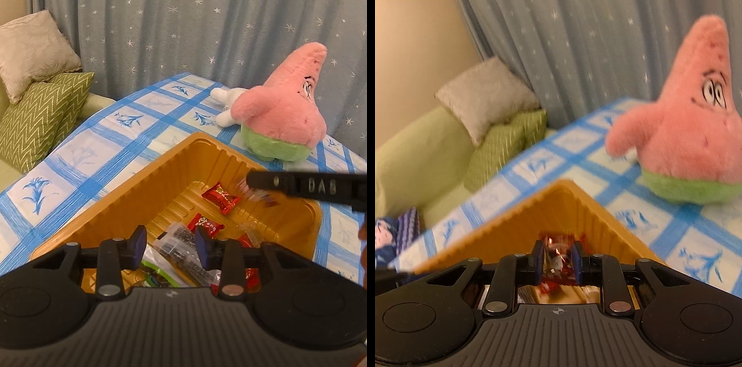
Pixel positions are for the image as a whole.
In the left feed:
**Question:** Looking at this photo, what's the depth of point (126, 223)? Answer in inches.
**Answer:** 9 in.

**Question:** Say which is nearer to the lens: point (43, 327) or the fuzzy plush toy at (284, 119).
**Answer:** Point (43, 327).

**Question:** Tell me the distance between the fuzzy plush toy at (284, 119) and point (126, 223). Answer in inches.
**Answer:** 11 in.

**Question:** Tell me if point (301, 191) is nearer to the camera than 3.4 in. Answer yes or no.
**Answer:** No.

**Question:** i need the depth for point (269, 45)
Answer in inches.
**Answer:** 21 in.

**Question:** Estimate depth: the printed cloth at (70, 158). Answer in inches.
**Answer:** 12 in.

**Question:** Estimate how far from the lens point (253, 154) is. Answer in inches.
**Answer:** 15 in.

